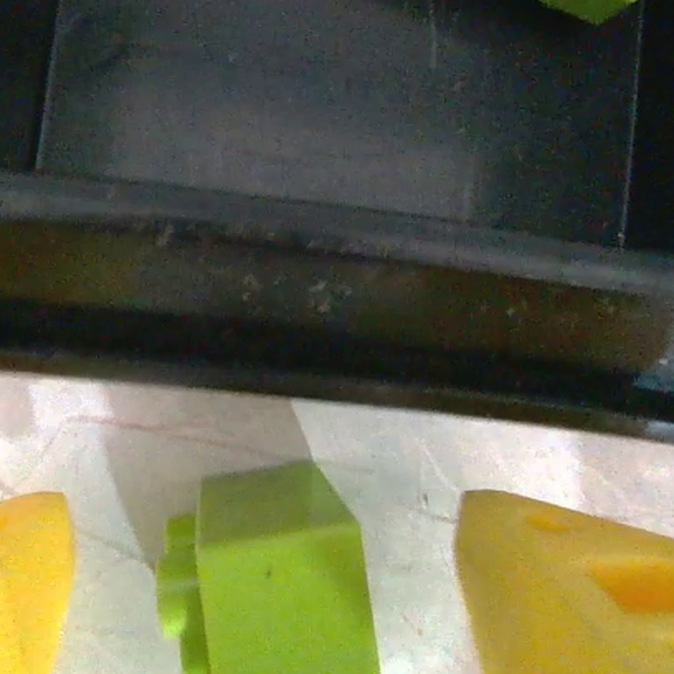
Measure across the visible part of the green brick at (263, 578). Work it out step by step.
Real span ~ 2.5 cm
Opposite edges: (158, 593), (364, 564)
Apparent span = sqrt((364 - 158)**2 + (593 - 564)**2) = 208 px
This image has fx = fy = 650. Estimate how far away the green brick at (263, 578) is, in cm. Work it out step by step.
Distance from the camera = focal length * real span / apparent span = 650 * 2.5 / 208 = 7.8 cm
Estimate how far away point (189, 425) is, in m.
0.10
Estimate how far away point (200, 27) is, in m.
0.10
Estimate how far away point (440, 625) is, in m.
0.11
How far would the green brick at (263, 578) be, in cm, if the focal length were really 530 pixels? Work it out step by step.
Distance from the camera = focal length * real span / apparent span = 530 * 2.5 / 208 = 6.4 cm
